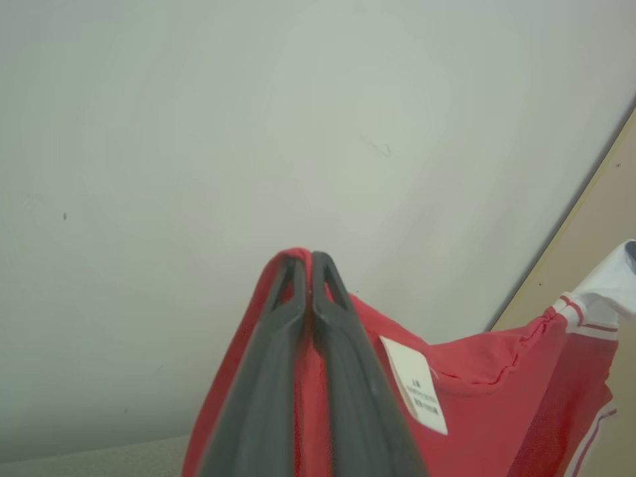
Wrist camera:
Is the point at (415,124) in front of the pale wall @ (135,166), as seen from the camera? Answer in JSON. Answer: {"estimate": false}
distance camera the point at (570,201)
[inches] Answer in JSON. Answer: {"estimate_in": 38.5}
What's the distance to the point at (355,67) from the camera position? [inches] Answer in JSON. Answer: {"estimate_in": 21.2}
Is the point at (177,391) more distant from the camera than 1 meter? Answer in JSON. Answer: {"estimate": false}
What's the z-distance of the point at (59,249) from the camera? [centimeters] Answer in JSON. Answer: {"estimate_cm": 37.1}
